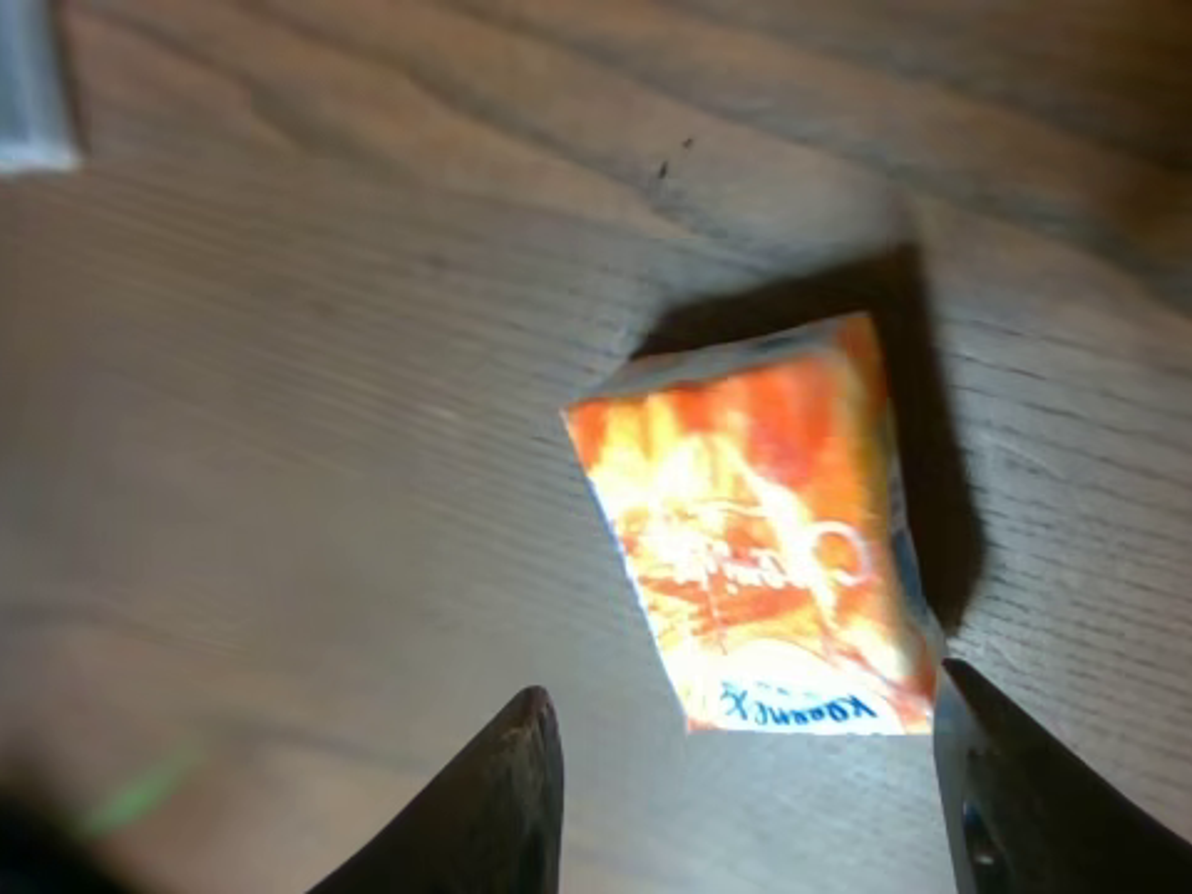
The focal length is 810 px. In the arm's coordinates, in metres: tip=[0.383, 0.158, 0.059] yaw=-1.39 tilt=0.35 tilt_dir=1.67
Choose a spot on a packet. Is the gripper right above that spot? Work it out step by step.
Packet: at (731, 433)
Going straight down, the gripper lands at: (808, 565)
Offset right in the image ~ -0.013 m
Offset up in the image ~ 0.022 m
Image right, in the arm's axes = (cos(yaw), sin(yaw)) = (cos(-1.39), sin(-1.39)) = (0.180, -0.984)
Image up, in the arm's axes = (-sin(yaw), cos(yaw)) = (0.984, 0.180)
Move = offset right * image right + offset up * image up = -0.013 * (0.180, -0.984) + 0.022 * (0.984, 0.180) = (0.019, 0.017) m
Target = tip + move = (0.383, 0.158) + (0.019, 0.017) = (0.402, 0.175) m
Distance to move = sqrt(0.019**2 + 0.017**2) = 0.025 m
Lined up (within 0.02 m)? 0.025 >= 0.02, so no
